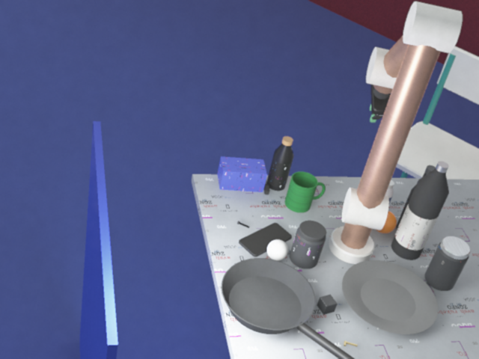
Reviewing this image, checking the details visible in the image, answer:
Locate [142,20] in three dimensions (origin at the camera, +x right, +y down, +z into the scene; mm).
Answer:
(-629, -1031, 4624)

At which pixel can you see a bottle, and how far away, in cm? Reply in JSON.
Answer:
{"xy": [421, 213], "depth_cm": 193.0}

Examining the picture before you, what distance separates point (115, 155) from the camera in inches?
135.99

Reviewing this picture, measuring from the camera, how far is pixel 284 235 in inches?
79.03

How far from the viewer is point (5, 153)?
3315 millimetres

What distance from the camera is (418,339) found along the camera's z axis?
179.8cm

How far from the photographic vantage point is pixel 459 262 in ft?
6.17

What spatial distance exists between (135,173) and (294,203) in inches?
56.68

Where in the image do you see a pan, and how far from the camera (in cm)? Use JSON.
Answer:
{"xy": [272, 299], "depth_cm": 181.1}

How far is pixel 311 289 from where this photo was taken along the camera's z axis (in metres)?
1.81

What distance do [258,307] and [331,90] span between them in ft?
9.00

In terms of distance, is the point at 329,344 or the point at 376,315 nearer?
the point at 329,344

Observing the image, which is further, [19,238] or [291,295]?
[19,238]

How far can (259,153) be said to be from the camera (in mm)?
3678

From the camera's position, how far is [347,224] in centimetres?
195.2

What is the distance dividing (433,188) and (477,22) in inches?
123.06

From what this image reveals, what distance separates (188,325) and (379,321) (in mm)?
1071

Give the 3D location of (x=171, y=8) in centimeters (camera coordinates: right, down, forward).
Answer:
(-46.0, -116.1, 484.0)

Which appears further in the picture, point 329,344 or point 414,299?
point 414,299
